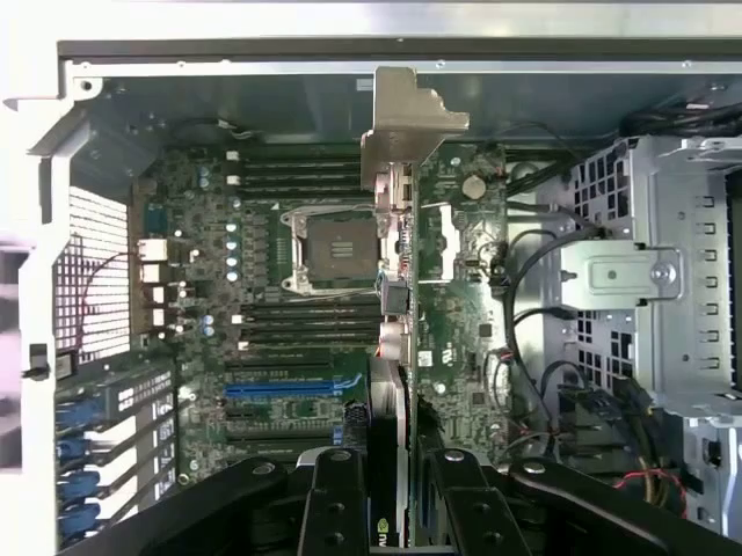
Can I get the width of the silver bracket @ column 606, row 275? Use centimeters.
About 4.8 centimeters.
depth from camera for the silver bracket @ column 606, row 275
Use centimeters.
About 31.4 centimeters.
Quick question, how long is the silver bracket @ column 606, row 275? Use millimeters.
About 85 millimeters.
